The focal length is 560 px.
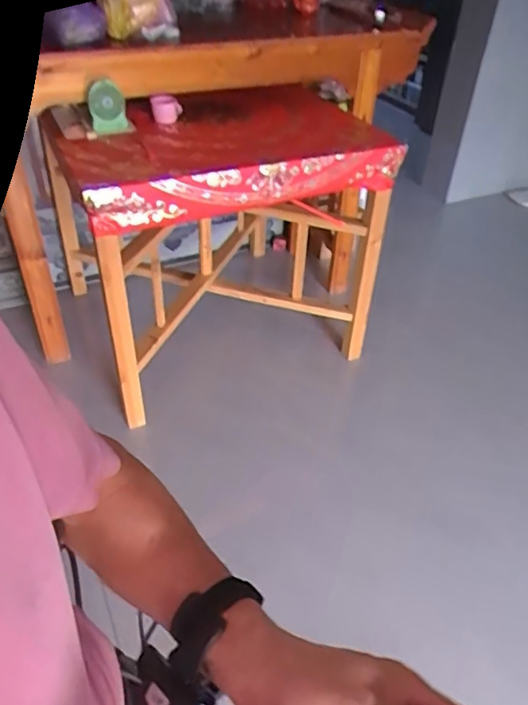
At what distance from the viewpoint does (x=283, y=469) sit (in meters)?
2.422

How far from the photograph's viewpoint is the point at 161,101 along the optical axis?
168.1 centimetres

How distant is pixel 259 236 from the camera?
9.158ft

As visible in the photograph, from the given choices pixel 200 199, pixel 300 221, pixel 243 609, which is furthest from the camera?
pixel 300 221

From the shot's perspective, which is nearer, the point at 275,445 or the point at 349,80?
the point at 349,80

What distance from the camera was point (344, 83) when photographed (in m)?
2.097

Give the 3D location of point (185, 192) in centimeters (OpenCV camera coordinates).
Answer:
(-20.5, -41.7, 146.6)

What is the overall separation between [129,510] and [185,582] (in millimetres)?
73

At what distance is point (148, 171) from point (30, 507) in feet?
4.241

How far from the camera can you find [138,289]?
1.892 m

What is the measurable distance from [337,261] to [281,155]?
3.026 ft

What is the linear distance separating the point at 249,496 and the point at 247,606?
7.006 feet

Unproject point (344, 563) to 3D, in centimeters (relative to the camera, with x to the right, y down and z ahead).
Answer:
(33.0, 86.2, 228.9)

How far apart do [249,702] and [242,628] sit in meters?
0.040

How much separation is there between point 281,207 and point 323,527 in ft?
4.290

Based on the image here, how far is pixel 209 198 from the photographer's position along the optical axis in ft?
4.959

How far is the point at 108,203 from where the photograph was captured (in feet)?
4.541

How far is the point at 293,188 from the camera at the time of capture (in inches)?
63.29

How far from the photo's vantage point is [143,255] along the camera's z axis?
1.793 meters

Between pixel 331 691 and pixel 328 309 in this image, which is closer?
pixel 331 691

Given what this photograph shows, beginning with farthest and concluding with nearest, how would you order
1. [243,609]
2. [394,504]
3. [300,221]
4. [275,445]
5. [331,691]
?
[275,445], [394,504], [300,221], [243,609], [331,691]

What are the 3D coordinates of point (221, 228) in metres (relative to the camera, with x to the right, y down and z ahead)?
(-0.194, -0.564, 2.558)

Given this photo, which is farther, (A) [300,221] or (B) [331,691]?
(A) [300,221]
